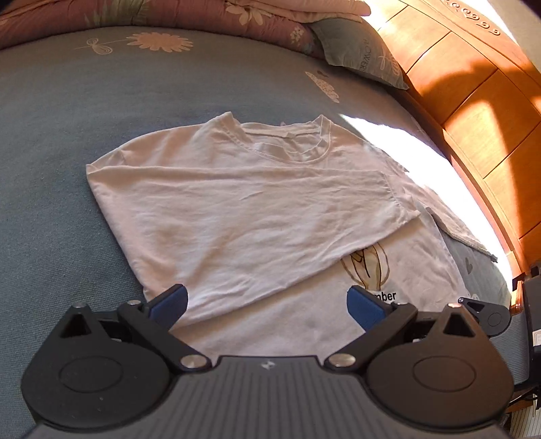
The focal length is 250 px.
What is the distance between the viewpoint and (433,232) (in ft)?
1.244

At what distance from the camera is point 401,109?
30.37 inches

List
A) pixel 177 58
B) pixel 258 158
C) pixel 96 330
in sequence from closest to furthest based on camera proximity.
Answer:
pixel 96 330, pixel 258 158, pixel 177 58

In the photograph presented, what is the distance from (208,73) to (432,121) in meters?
0.825

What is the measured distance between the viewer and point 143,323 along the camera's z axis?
75 mm

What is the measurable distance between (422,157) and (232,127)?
1.814ft

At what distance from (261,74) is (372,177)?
0.295 meters

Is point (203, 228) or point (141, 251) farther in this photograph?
point (203, 228)

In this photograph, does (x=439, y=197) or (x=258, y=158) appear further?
(x=439, y=197)

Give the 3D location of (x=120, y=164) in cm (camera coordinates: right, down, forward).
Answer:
(-13.6, -5.9, 19.9)

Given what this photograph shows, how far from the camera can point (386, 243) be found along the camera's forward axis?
0.302m

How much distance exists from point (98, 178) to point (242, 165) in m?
0.152

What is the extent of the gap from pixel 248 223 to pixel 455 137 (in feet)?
2.961

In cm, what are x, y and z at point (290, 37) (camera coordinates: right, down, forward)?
(6.8, -58.4, 60.7)

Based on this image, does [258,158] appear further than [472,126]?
No

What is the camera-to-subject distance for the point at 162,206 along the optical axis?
20.2cm

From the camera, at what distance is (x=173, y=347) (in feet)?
0.213

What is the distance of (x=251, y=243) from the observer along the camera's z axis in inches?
8.64

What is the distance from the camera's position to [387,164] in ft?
1.396

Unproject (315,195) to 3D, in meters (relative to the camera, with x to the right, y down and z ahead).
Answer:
(0.057, -0.039, 0.295)

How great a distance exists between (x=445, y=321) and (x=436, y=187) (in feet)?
1.915

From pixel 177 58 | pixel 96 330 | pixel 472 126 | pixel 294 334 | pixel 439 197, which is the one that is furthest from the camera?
pixel 472 126

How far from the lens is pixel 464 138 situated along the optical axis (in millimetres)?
662
